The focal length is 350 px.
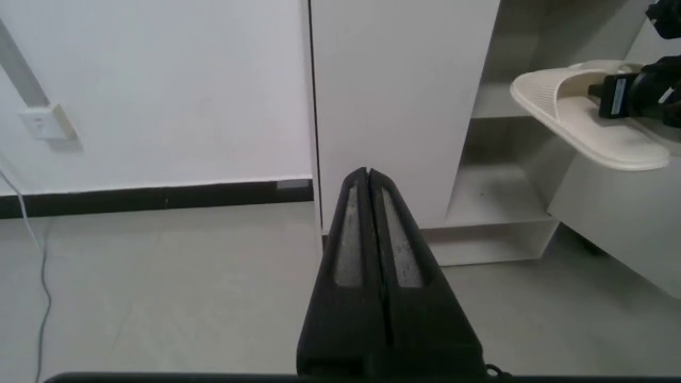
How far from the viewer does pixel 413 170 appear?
48.6cm

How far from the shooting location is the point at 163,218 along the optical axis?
719mm

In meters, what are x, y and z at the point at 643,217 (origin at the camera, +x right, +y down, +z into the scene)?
(0.404, 0.030, 0.448)

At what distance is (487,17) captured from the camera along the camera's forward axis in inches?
14.50

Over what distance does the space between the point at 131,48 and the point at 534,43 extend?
67.4 cm

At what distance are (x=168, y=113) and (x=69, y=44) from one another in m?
0.170

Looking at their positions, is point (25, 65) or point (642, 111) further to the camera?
point (25, 65)

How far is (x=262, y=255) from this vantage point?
657 millimetres

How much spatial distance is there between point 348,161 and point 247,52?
274 mm

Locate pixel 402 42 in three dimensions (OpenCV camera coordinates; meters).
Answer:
(0.071, -0.166, 0.374)

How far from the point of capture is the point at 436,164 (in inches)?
18.98

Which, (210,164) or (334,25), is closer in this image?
(334,25)

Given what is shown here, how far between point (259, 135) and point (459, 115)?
14.95 inches

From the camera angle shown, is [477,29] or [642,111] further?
[477,29]

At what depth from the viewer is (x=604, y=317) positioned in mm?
571

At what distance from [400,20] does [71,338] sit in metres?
0.663

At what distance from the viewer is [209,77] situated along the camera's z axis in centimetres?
59.1

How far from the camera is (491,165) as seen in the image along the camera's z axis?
663 millimetres

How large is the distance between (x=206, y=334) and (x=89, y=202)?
39.9cm

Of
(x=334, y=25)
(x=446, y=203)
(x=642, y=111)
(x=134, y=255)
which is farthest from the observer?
(x=134, y=255)

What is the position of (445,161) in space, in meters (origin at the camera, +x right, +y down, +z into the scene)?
(0.151, -0.047, 0.481)

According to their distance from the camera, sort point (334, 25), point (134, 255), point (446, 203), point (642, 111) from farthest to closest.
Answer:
1. point (134, 255)
2. point (446, 203)
3. point (334, 25)
4. point (642, 111)

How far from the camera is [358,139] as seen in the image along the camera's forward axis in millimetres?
444
